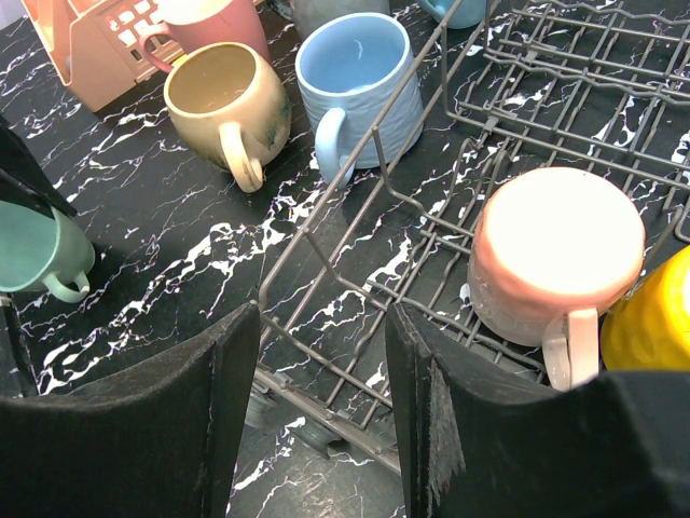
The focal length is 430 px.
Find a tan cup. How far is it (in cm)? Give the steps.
Location: (252, 112)
Opposite edges: (180, 64), (282, 147)
Span in the image = √((282 - 180)² + (147 - 64)²) = 132 px
True span ≈ 11.0 cm
Depth = focal length · true span / span in the image = 430 · 11.0 / 132 = 35.8 cm
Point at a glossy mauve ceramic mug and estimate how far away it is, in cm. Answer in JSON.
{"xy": [556, 254], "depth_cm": 21.1}
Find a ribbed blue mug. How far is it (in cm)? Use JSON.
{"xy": [353, 62], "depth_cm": 36.9}
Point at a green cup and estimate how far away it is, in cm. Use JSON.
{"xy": [60, 245], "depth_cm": 34.7}
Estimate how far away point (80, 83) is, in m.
0.47
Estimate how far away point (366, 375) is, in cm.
30.7
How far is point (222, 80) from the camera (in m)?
0.38
